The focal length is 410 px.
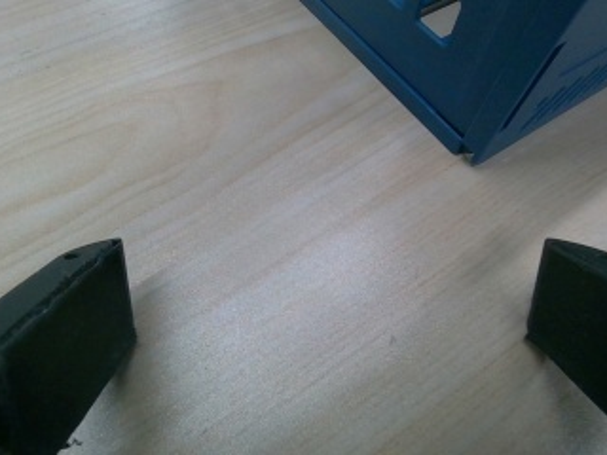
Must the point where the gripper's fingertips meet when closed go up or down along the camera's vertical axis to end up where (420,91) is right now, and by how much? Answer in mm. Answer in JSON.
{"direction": "up", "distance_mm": 47}

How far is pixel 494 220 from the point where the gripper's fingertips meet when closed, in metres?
0.047

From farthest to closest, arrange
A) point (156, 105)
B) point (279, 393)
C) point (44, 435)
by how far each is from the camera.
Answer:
point (156, 105) > point (279, 393) > point (44, 435)

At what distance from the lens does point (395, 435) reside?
0.089 meters

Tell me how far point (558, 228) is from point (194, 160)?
4.08 inches

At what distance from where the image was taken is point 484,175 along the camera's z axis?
0.121 m

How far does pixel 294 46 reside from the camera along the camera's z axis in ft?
0.470

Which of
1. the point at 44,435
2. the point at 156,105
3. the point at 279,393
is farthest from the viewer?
the point at 156,105

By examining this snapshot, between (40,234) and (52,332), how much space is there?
5.9 centimetres

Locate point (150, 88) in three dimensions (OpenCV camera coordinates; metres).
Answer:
(-0.050, -0.046, 0.133)

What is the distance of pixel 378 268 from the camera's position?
107 millimetres

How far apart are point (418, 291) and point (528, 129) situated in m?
0.062

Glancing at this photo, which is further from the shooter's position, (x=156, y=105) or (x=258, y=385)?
(x=156, y=105)

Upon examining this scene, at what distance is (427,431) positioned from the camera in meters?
0.090

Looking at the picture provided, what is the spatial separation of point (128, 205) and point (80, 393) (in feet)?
0.187

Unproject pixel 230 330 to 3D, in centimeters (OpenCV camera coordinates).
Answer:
(-1.8, 2.5, 9.8)

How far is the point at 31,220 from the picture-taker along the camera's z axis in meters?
0.110

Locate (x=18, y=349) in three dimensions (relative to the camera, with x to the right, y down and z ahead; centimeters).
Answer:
(-3.9, 1.7, 5.4)

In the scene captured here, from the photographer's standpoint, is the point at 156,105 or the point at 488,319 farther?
the point at 156,105

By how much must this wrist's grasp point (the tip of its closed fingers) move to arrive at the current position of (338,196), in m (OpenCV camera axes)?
(0.004, -0.015, 0.003)

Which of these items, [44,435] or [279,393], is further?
[279,393]

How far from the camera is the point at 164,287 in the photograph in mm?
102

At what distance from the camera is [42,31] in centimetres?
14.4

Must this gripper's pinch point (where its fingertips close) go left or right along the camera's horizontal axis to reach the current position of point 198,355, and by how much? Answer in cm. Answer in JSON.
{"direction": "left", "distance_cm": 3.1}

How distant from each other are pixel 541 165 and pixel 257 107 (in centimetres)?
8.7

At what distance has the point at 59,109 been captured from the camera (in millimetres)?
128
